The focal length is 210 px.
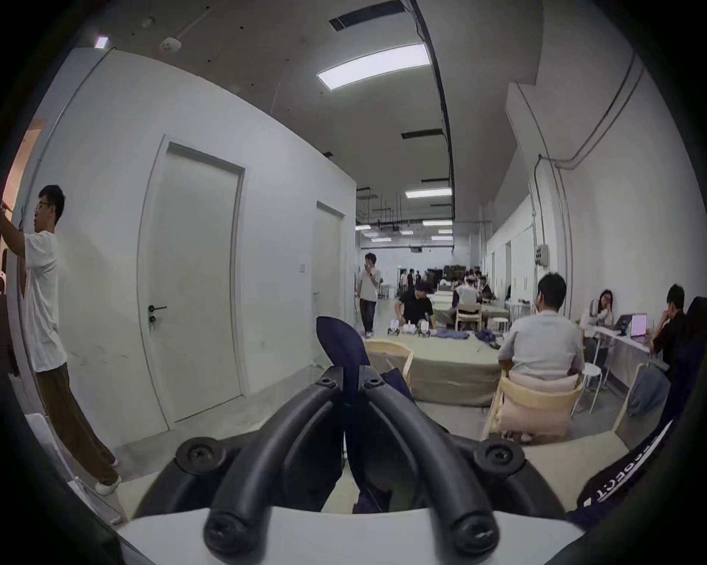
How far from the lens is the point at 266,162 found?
1.878 m

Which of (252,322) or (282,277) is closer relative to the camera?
(252,322)

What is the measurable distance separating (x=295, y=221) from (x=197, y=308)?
1.491m

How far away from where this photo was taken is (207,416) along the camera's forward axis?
51.67 inches

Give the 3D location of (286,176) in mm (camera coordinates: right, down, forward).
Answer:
(-790, -1259, 2170)

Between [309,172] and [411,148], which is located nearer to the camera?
[309,172]

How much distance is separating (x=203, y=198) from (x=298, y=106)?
4.148 metres

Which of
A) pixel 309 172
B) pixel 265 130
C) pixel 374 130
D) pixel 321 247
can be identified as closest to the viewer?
pixel 265 130

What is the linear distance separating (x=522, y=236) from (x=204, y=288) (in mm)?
5819

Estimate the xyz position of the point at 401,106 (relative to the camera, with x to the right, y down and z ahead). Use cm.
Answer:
(112.1, -416.2, 369.0)

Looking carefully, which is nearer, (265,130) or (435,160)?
(265,130)

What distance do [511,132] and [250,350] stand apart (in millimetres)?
7322

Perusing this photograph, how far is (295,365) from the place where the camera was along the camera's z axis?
2459 millimetres

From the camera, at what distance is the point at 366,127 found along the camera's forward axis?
461.2cm

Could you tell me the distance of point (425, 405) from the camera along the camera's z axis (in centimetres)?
174.1

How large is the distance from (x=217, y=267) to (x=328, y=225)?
6.192 ft

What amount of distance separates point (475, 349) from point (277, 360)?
2180mm

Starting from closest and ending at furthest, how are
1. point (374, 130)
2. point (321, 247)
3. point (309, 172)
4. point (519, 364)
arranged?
point (519, 364), point (309, 172), point (321, 247), point (374, 130)

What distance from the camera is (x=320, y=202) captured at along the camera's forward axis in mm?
2818

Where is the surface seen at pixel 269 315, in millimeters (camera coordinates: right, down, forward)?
(-893, 345, 2099)

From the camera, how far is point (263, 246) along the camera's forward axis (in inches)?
78.21

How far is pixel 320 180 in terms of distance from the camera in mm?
2761

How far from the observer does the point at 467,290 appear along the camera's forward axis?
4057 mm
